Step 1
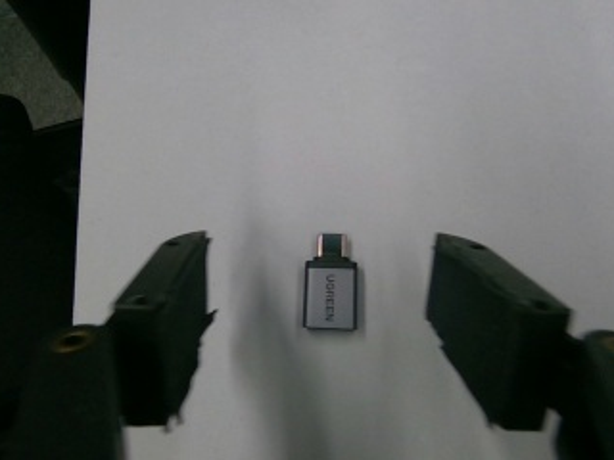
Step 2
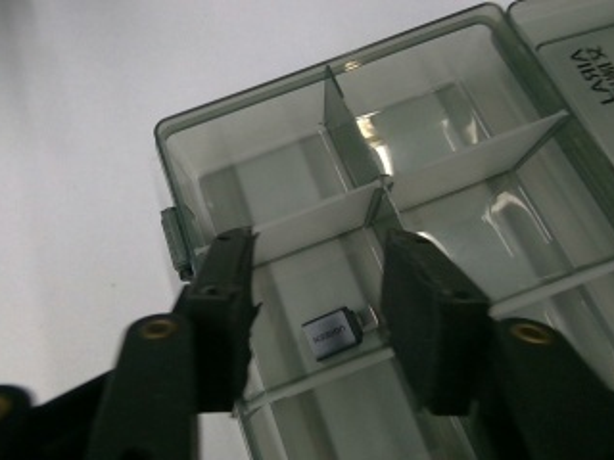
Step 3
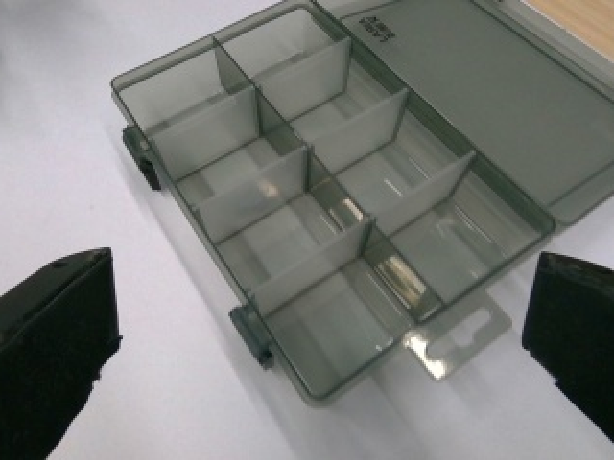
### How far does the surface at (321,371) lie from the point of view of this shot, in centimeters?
19.4

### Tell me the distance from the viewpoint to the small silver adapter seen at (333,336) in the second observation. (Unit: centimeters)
15.3

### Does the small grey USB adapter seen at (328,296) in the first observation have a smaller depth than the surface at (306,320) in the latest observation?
yes

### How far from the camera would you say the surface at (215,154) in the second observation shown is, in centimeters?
16.8

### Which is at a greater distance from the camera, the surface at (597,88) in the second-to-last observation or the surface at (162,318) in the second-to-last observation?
surface at (597,88) in the second-to-last observation

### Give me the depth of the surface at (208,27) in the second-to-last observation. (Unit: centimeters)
20.6

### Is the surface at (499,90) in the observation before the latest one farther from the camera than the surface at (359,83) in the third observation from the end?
yes

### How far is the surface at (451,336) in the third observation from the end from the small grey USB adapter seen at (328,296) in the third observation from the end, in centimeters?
3.7

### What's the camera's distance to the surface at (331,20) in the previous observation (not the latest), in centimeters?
20.3

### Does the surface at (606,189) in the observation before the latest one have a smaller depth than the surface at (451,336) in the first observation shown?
no

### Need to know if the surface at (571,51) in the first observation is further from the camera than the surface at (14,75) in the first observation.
no

